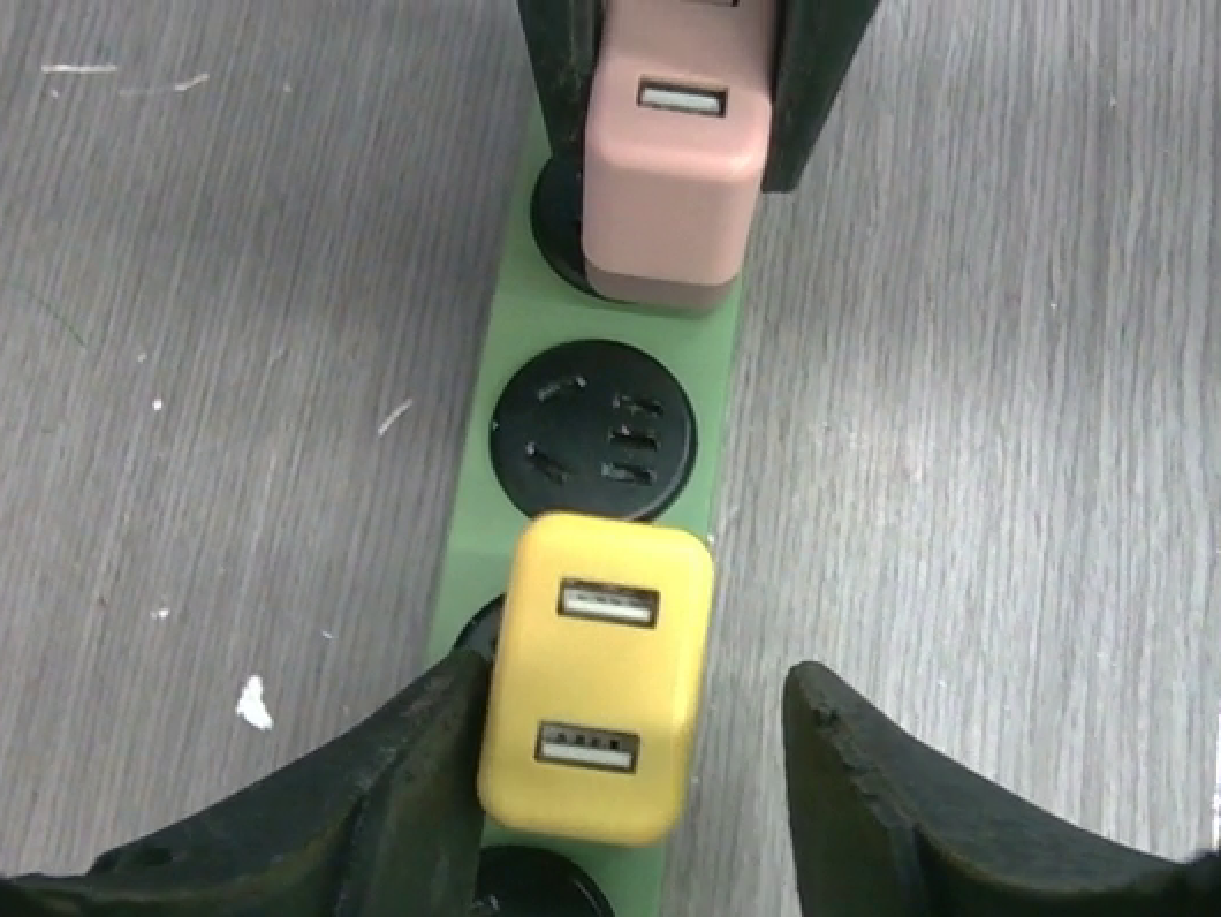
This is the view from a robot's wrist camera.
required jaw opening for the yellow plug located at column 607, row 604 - 0.026m
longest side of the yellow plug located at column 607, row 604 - 0.040m
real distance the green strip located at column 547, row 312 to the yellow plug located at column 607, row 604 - 0.075m
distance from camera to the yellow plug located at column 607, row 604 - 0.127m
